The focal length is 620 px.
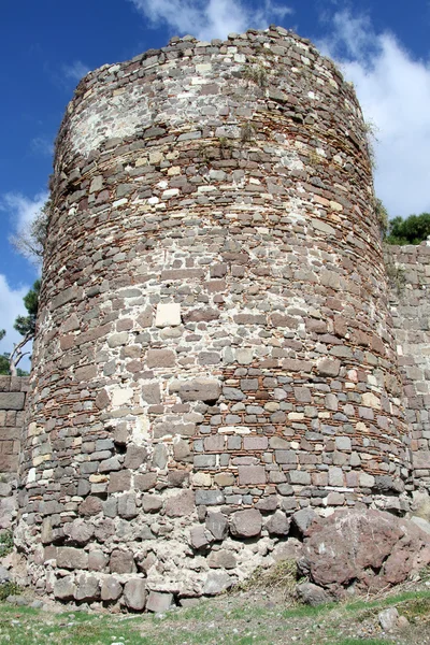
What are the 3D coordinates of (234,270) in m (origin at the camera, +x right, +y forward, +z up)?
(0.26, 8.04, 0.67)

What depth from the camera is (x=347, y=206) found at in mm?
9328

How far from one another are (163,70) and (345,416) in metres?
5.74

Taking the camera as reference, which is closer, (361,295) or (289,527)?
(289,527)

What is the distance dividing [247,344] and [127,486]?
220 cm

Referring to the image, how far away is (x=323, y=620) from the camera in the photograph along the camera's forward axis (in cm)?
558

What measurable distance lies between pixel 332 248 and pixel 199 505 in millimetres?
4019

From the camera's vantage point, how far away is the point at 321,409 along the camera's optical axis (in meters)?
7.67

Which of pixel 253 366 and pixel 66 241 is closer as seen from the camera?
pixel 253 366

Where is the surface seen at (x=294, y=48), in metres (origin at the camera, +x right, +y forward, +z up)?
(1.24, 9.80, 4.29)

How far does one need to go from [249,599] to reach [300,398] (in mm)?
2359

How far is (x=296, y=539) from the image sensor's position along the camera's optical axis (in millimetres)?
6945

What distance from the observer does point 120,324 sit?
8039 mm

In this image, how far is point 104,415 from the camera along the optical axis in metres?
7.66

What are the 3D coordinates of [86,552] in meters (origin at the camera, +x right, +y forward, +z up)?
(-1.47, 7.16, -2.63)

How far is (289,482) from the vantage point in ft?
23.4

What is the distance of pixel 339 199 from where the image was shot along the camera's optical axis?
9.25m

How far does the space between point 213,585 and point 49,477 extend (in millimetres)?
2620

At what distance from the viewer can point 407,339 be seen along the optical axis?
35.6ft

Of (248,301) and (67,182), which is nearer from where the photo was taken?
(248,301)

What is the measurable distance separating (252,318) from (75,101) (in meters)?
5.23
